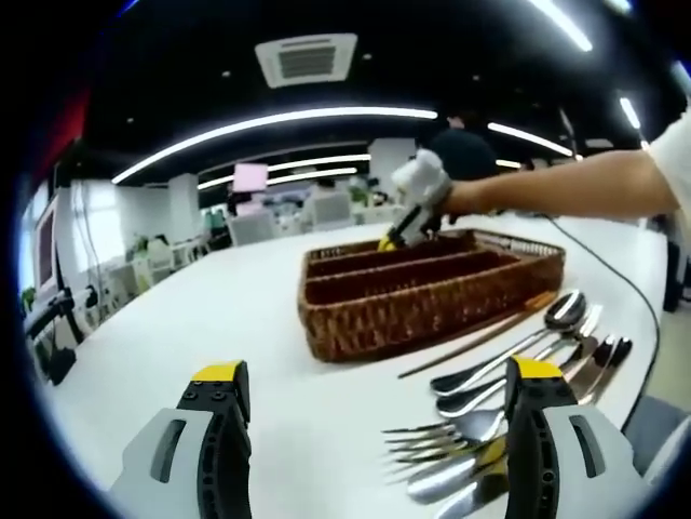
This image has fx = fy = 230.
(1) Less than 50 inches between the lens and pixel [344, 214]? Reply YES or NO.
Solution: NO.
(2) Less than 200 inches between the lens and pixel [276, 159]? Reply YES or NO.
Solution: YES.
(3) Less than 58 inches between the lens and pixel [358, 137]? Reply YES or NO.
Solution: NO.
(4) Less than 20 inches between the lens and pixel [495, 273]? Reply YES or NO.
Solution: YES.
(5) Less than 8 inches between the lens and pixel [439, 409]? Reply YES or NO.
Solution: YES.
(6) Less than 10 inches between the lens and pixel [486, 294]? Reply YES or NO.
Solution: YES.
